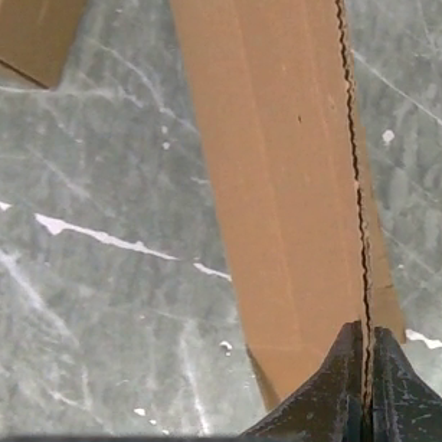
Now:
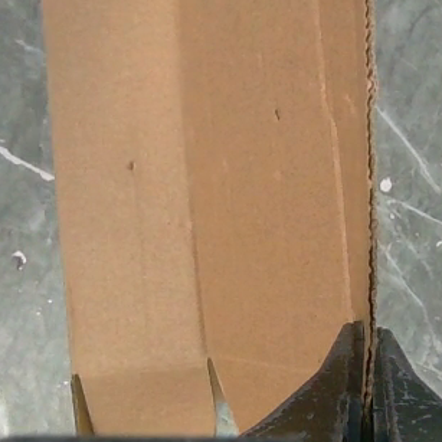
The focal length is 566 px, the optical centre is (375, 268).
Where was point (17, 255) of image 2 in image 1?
[224, 344]
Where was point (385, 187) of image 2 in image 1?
out of view
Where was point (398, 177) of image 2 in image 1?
out of view
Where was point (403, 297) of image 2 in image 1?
out of view
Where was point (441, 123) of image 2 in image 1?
out of view
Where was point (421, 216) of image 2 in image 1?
out of view
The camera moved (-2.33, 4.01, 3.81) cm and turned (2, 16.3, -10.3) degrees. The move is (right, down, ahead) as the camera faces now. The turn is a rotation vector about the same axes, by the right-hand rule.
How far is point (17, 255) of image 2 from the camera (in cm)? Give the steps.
Same point in image 1: (224, 344)
Lens distortion: too large to triangulate
Depth by eye ≈ 27.9 cm
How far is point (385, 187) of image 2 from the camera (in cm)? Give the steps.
Same point in image 1: out of view, so can't triangulate
Depth by eye ≈ 32.7 cm
